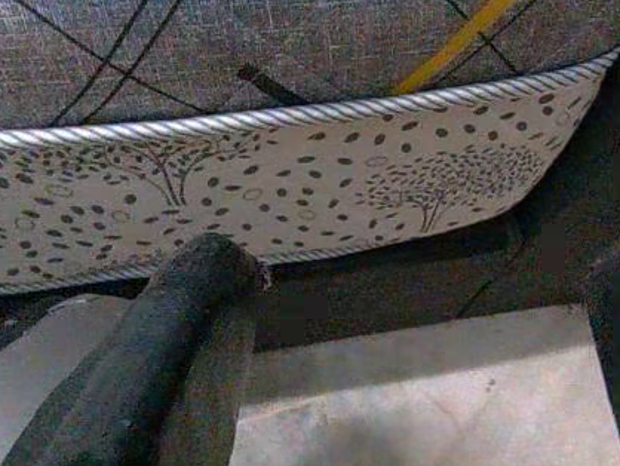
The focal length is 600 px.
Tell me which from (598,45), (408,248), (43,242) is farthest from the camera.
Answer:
(408,248)

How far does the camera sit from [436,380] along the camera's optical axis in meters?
0.599

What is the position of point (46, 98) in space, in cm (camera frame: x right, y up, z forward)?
(-10.1, 5.2, 24.7)

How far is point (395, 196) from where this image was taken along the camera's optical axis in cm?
37.3

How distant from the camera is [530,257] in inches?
19.93

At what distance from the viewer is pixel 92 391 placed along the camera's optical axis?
0.206ft

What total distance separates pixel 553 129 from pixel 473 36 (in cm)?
10.5

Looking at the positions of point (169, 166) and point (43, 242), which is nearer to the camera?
point (169, 166)

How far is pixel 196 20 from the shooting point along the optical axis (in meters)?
0.233

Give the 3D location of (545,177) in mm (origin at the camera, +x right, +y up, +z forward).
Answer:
(171, 40, 420)

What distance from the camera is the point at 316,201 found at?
353 millimetres

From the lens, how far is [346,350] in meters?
0.612

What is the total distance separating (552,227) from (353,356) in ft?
0.823

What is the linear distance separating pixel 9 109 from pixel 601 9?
0.861 ft

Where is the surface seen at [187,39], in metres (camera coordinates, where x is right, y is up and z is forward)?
(-0.046, 0.074, 0.237)

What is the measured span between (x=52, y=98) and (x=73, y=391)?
0.210 m

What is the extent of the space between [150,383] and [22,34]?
20.3cm

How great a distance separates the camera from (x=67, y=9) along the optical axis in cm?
22.3

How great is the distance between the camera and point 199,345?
0.070 m

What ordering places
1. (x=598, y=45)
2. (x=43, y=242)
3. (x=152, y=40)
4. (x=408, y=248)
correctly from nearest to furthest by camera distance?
(x=152, y=40) → (x=598, y=45) → (x=43, y=242) → (x=408, y=248)

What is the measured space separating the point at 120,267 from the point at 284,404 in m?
0.261

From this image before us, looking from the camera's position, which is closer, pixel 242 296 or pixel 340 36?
pixel 242 296
